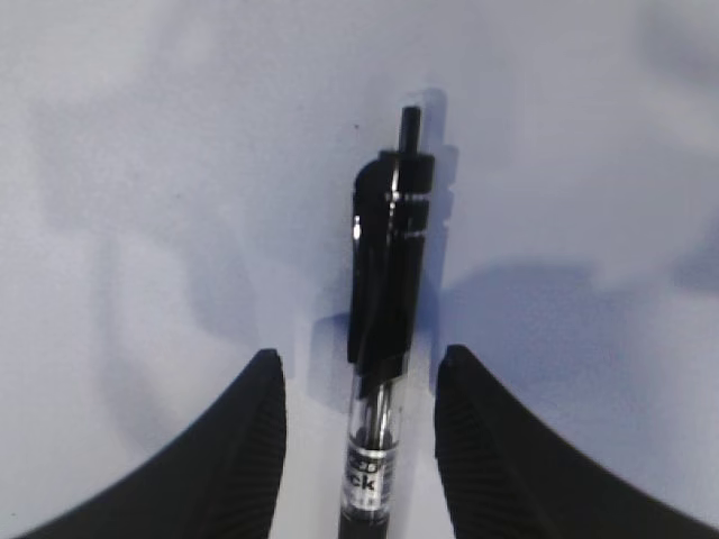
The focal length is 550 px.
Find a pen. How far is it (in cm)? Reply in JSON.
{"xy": [393, 188], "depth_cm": 10.7}
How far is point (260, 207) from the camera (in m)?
0.125
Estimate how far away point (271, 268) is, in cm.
12.8
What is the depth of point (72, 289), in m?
0.139
